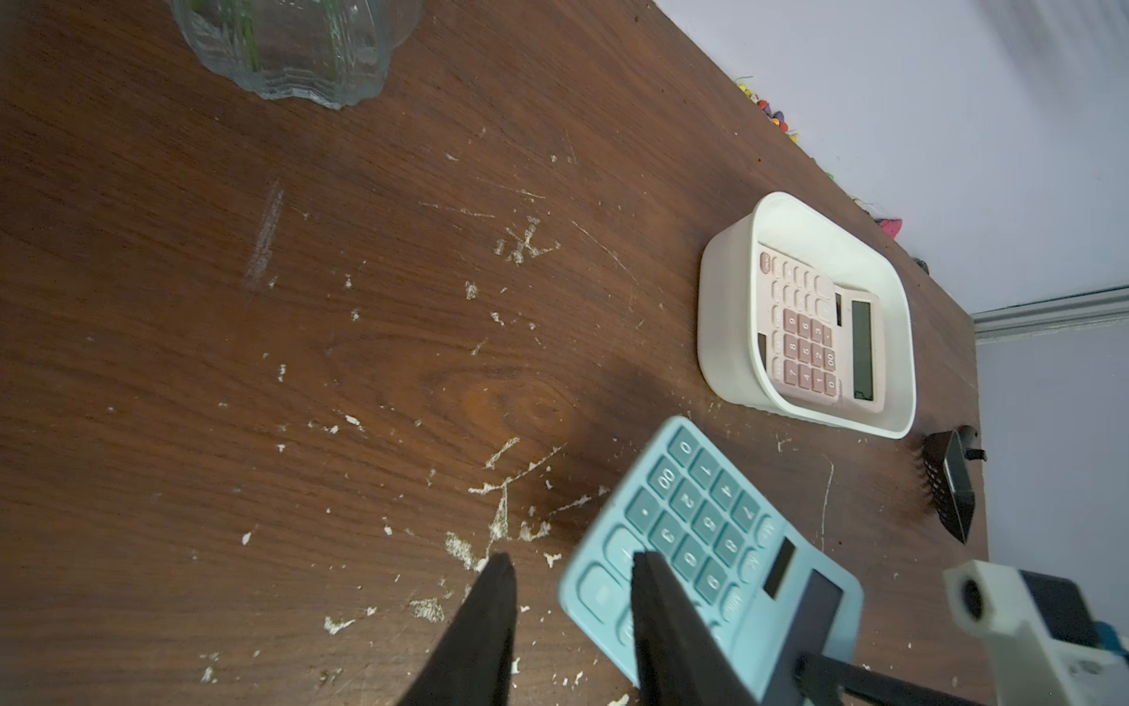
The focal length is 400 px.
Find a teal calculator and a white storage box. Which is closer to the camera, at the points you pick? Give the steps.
Teal calculator: at (774, 596), depth ~ 21.2 cm
White storage box: at (782, 224), depth ~ 34.2 cm
Depths: 21.2 < 34.2
Closer to the camera: teal calculator
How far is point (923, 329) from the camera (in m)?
0.570
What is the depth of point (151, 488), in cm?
16.5
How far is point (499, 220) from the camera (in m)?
0.261
